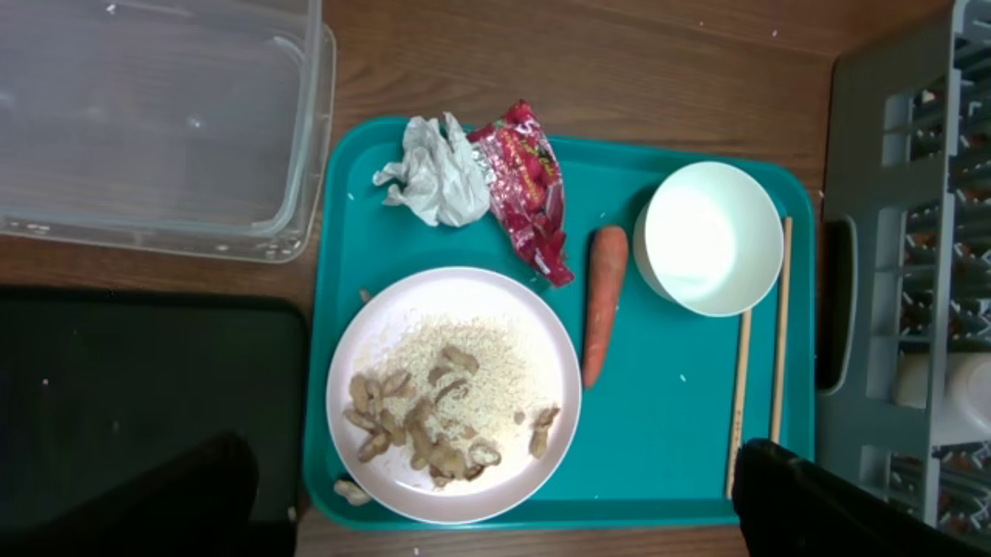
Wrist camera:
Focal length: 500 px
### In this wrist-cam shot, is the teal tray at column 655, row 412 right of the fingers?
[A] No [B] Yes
B

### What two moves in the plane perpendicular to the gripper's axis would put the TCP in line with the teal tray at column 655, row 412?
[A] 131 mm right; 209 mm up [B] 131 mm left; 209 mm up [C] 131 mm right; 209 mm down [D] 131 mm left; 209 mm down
C

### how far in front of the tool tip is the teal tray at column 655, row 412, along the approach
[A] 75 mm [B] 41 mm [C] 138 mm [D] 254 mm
D

